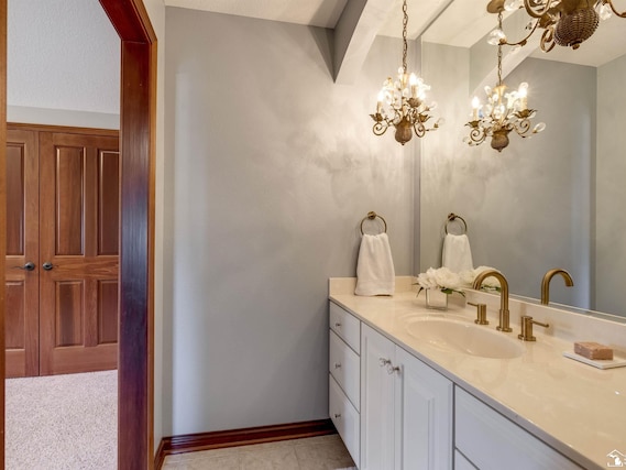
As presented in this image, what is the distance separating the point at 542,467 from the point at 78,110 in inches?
138

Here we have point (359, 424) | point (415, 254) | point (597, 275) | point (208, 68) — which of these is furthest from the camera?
point (415, 254)

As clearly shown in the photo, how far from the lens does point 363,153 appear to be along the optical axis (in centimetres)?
196

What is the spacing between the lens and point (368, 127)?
6.46ft

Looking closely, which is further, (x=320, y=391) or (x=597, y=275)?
(x=320, y=391)

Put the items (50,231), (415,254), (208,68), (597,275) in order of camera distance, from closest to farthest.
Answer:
(597,275) → (208,68) → (415,254) → (50,231)

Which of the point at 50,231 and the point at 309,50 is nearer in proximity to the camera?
the point at 309,50

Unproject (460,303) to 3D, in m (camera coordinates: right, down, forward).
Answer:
(0.80, 0.37, 1.70)

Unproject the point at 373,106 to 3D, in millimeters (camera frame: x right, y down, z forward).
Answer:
(387, -833, 1983)

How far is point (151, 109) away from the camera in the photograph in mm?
1415

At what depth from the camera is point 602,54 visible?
1.07 m

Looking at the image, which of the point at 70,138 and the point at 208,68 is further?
the point at 70,138

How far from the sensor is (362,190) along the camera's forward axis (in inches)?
77.4

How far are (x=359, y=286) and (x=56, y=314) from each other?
103 inches

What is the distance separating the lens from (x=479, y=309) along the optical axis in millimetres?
1361

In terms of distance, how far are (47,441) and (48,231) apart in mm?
1608

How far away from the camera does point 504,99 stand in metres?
1.45

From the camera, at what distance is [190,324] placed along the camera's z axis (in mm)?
1721

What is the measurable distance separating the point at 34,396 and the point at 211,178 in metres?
2.22

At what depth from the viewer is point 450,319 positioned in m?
1.43

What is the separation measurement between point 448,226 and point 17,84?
323 cm

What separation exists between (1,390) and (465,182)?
77.5 inches

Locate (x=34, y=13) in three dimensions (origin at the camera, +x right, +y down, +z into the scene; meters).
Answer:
(-1.49, -1.18, 1.55)
